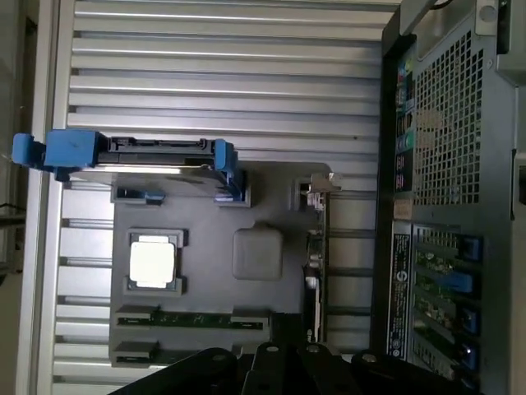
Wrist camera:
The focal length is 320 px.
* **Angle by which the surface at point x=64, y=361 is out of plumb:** 90°
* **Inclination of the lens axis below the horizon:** 87°
